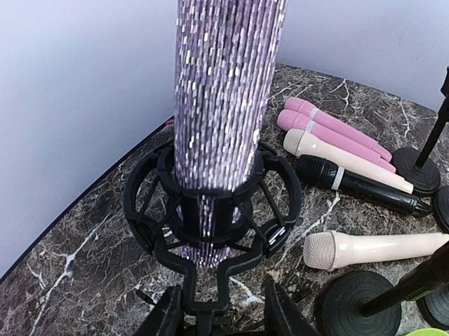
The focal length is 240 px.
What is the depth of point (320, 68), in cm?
69.8
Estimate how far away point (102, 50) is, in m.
0.355
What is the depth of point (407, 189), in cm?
29.4
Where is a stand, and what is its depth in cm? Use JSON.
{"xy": [414, 164], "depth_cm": 32.7}
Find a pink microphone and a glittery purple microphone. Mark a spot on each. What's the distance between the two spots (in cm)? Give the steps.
Pink microphone: at (299, 105), depth ≈ 44.5 cm
Glittery purple microphone: at (226, 38), depth ≈ 6.8 cm
Gap across the image ≈ 17.8 cm
Depth gap = 44.5 − 6.8 = 37.7 cm
Distance = √(gap across the image² + depth gap²) = √(17.8² + 37.7²) = 41.7 cm
